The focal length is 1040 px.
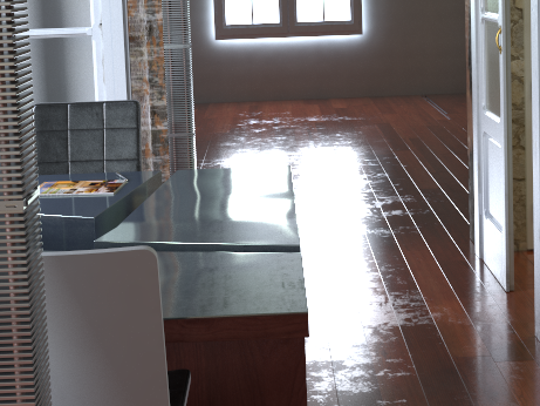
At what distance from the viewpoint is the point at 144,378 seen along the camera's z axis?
79.6 inches

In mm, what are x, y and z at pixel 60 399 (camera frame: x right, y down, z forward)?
(-396, 366, 2028)

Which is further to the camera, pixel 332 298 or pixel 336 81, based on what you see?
pixel 336 81

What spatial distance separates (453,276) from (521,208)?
591mm

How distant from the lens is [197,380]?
9.39 ft

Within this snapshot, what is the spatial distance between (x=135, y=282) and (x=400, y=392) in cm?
182

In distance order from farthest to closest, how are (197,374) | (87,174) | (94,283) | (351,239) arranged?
1. (351,239)
2. (87,174)
3. (197,374)
4. (94,283)

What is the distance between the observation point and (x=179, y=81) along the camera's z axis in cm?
457

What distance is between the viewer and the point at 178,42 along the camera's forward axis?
4537 millimetres

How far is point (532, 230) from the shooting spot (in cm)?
507

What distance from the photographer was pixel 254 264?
2700mm

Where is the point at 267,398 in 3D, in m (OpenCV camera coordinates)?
(-0.01, 0.51, 2.84)

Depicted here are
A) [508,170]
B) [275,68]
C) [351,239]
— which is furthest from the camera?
[275,68]

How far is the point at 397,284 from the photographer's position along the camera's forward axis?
4682 mm

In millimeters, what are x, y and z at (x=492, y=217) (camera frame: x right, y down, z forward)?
(1020, 65, 4787)

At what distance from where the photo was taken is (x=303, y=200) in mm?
6403

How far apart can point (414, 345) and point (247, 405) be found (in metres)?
1.25

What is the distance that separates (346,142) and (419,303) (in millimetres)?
4058

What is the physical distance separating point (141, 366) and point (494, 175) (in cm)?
295

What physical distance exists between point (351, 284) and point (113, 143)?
4.30ft

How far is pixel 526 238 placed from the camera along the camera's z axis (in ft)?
16.8

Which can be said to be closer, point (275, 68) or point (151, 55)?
point (151, 55)

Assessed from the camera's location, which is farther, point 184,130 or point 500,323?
point 184,130
